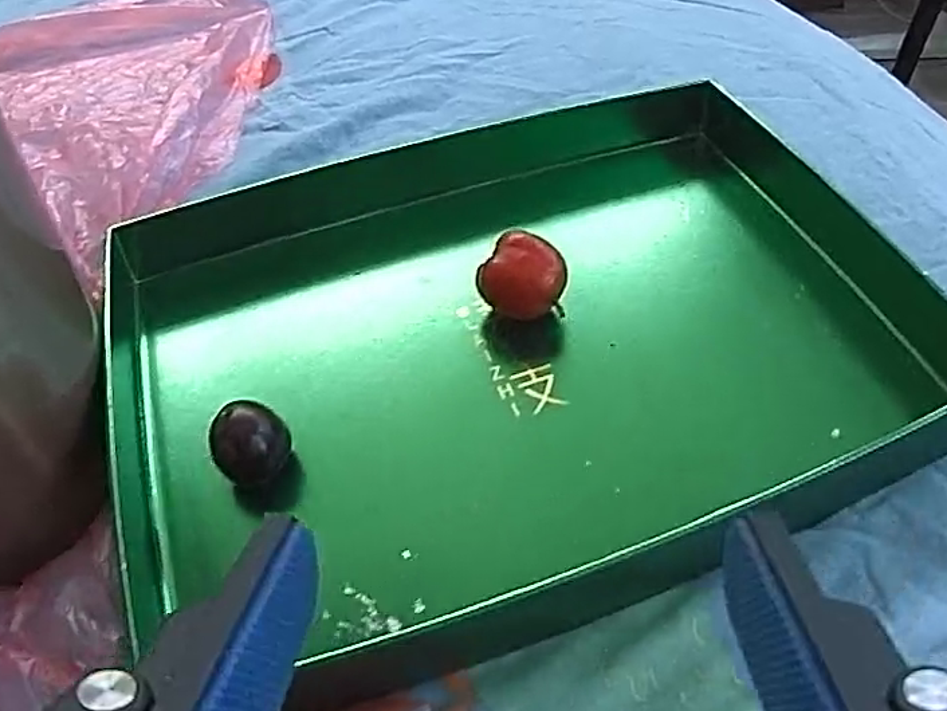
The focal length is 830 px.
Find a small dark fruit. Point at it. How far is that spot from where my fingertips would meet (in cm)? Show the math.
Where the fingertips would meet: at (524, 542), depth ~ 12.9 cm
Small dark fruit: at (248, 444), depth ~ 25.9 cm
Forward = object depth - fingertip depth = 25.9 - 12.9 = 13.0 cm
Right of the fingertips ~ -8.9 cm
Down from the fingertips ~ 0.6 cm
Total distance = sqrt(forward**2 + right**2 + down**2) = sqrt(13.0**2 + (-8.9)**2 + 0.6**2) = 15.8 cm
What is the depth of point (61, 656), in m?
0.212
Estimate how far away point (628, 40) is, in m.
0.506
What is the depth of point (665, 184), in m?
0.387
